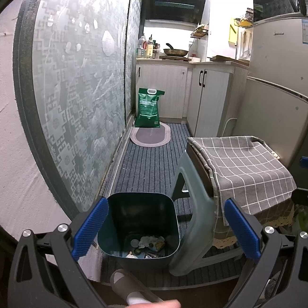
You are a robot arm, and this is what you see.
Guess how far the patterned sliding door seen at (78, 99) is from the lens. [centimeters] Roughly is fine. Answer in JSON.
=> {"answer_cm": 42}
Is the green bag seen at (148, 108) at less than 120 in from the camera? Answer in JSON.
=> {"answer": true}
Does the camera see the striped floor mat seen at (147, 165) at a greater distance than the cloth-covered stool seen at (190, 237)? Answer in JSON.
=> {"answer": true}
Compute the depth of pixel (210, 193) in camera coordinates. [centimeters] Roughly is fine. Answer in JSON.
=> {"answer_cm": 26}
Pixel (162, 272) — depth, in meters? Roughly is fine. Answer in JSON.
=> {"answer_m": 0.45}
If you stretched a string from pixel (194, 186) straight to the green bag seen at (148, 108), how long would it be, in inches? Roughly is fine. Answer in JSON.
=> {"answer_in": 50}
